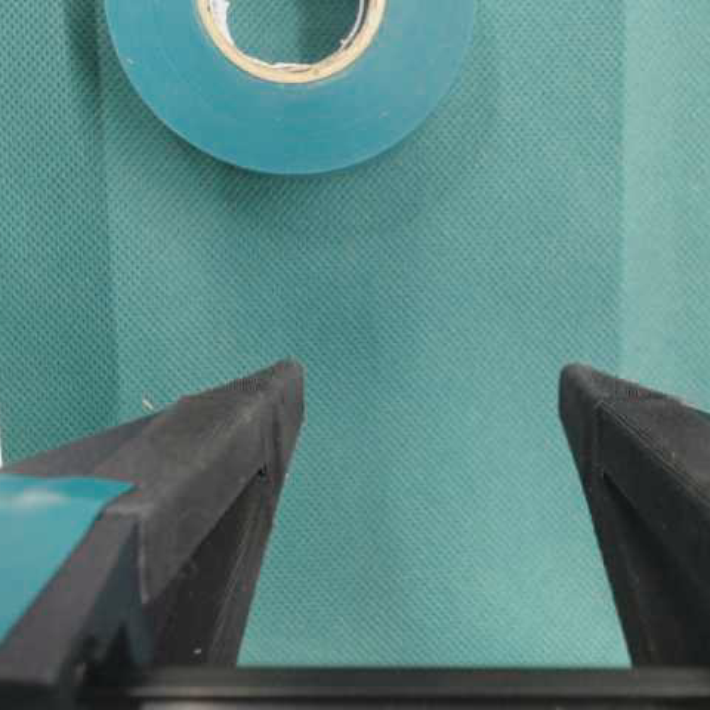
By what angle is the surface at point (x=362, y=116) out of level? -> ~3 deg
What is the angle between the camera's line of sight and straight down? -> ~6 deg
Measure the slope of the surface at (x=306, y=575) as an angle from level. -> ~0 deg
